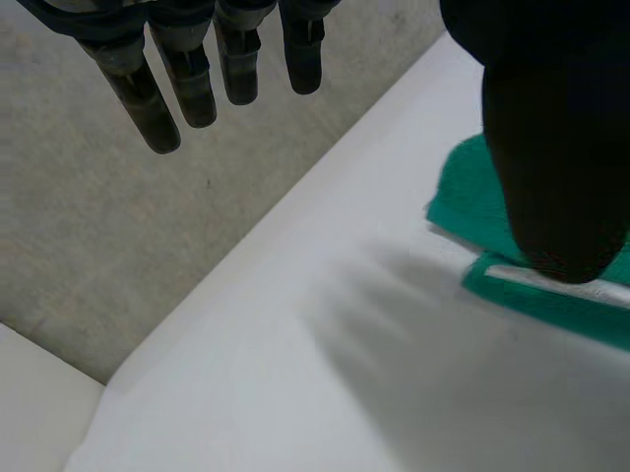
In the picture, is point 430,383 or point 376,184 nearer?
point 430,383

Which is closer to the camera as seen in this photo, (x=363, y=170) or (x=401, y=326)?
(x=401, y=326)

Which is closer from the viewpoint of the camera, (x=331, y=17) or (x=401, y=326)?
(x=401, y=326)

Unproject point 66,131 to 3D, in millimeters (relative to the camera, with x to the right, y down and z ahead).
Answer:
(-356, -155, 547)

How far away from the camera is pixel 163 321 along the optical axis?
2.110 ft

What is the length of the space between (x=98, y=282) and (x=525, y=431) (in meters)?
0.62

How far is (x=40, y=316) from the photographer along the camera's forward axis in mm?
592

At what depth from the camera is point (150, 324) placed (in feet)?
2.11

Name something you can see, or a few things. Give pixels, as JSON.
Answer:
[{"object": "towel", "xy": [468, 207]}]

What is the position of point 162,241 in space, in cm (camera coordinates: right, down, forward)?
(-24.6, 0.3, 61.9)

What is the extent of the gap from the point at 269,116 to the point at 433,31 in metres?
0.33

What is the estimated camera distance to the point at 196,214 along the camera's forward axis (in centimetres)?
62.5

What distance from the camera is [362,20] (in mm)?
632

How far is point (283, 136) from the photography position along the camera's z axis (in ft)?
2.09

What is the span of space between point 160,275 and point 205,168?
190mm

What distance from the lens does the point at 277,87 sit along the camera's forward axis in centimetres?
61.7

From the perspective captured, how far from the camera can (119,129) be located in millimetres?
566

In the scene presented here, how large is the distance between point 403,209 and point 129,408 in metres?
0.40
